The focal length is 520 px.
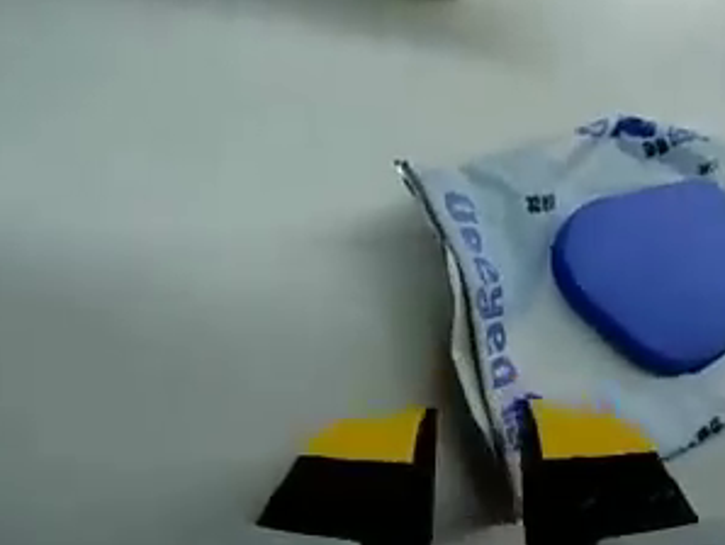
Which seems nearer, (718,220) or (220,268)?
(220,268)

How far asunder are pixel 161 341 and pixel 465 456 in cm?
8.9

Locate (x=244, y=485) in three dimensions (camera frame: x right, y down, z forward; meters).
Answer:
(-0.033, 0.056, 0.125)

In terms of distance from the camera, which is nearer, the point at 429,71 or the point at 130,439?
the point at 130,439

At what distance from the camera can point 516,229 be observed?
0.17 meters

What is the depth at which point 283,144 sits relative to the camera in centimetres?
16.1

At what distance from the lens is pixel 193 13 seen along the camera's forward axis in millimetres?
170

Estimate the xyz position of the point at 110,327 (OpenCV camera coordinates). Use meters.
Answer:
(-0.070, 0.017, 0.130)

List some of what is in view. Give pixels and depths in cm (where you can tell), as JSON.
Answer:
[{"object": "clear packet", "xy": [504, 239]}, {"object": "white round table", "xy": [52, 210], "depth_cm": 13.6}]

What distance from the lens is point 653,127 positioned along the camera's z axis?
0.19 metres

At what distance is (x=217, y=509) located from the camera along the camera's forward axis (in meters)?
0.12

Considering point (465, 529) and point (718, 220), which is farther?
point (718, 220)

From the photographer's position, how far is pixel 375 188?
0.533ft

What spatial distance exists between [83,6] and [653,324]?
24.2 centimetres

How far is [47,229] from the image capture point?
5.26 inches

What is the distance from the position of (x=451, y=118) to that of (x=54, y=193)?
0.461 ft

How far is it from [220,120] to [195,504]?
0.12m

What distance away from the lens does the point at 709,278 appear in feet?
0.54
